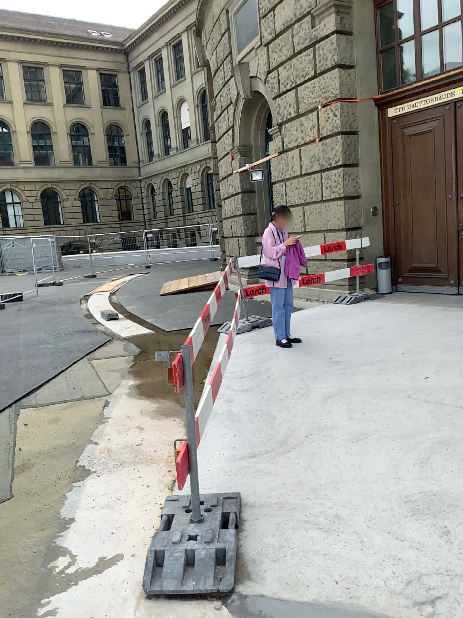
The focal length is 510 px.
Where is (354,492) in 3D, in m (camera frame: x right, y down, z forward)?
(0.68, 1.03, 2.84)

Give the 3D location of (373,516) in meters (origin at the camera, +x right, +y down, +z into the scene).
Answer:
(0.72, 1.06, 2.61)

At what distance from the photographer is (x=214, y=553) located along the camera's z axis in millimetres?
2287

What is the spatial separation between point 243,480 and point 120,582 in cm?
97

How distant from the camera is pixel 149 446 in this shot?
3867 mm

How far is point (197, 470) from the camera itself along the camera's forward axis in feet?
10.2

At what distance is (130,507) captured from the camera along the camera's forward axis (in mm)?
3002

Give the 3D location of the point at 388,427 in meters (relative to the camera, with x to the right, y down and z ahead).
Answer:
(1.10, 0.84, 3.61)

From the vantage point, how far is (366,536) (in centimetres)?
246

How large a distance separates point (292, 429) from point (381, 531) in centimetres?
128

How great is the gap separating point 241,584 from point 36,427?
3031 millimetres

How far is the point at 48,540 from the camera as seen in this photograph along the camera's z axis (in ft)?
8.91

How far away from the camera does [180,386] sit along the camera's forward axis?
245cm

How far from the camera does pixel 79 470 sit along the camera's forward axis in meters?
3.50

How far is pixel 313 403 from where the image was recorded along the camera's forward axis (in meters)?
4.18
